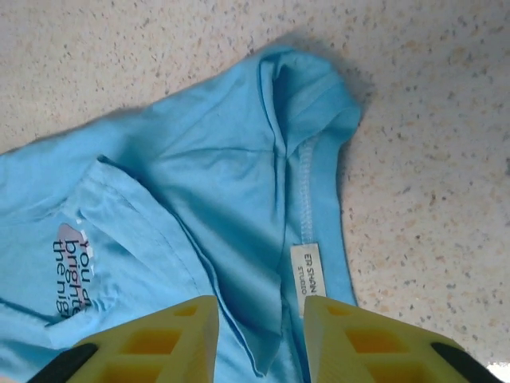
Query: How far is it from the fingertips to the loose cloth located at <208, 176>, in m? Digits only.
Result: 0.120
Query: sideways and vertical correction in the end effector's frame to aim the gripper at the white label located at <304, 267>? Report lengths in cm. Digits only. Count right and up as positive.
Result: (2.7, -4.7)
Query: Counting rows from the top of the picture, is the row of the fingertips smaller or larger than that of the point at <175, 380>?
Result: smaller
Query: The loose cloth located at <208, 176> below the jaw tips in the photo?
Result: no
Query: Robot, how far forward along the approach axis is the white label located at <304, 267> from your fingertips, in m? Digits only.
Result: 0.077
